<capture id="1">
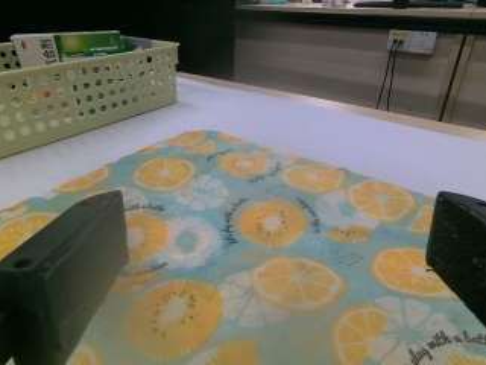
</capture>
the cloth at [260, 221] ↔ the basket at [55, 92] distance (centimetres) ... 27.2
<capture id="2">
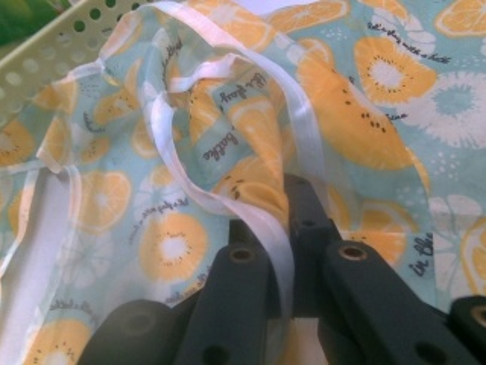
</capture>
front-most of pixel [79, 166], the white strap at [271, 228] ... white strap at [271, 228]
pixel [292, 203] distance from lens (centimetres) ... 9.3
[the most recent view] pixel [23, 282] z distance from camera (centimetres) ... 22.7
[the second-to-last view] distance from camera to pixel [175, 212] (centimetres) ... 24.0
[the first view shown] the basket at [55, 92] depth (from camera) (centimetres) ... 35.2
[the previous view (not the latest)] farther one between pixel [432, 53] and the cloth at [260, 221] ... pixel [432, 53]
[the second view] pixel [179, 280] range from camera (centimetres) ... 19.7
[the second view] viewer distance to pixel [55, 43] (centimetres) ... 23.8
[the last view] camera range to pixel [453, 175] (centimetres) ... 17.5
